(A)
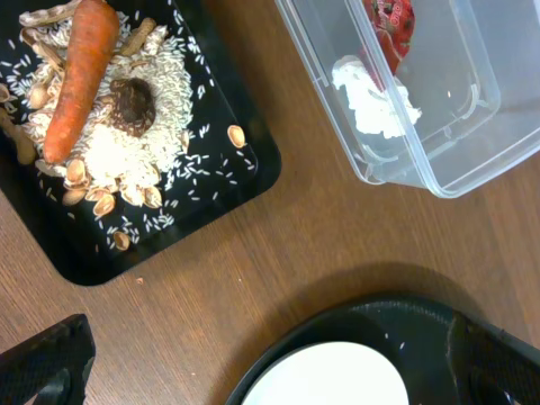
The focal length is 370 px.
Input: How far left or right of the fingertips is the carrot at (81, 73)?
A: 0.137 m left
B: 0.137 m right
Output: A: 0.137 m left
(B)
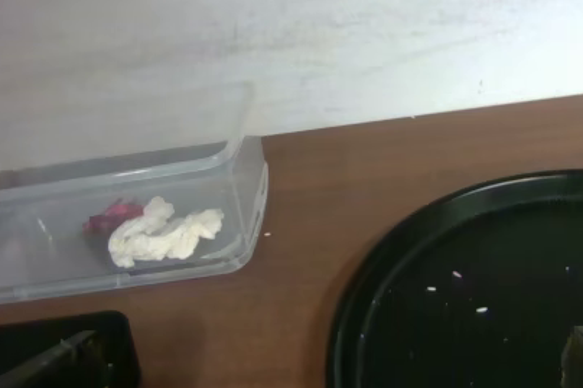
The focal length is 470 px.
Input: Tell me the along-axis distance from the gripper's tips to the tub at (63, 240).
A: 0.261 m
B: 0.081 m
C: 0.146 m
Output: A: 0.261 m
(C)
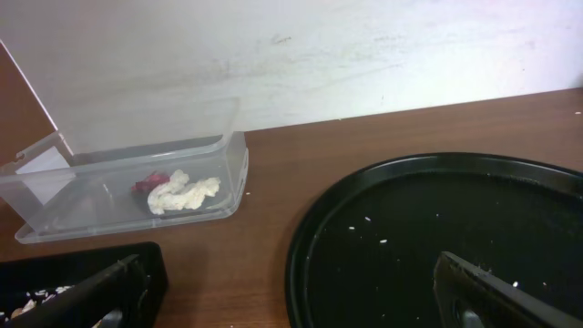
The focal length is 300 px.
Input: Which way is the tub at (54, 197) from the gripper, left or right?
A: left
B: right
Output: A: left
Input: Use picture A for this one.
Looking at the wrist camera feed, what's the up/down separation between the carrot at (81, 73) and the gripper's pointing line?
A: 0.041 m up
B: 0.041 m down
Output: A: 0.041 m up
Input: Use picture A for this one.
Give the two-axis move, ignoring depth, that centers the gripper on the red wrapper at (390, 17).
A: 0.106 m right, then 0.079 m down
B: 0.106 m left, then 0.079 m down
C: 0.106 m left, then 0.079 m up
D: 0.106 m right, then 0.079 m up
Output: D: 0.106 m right, then 0.079 m up
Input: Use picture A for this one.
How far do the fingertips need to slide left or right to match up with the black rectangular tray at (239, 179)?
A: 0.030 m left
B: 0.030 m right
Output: A: 0.030 m left
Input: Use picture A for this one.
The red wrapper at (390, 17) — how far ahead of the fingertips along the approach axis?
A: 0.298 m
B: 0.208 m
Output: A: 0.298 m
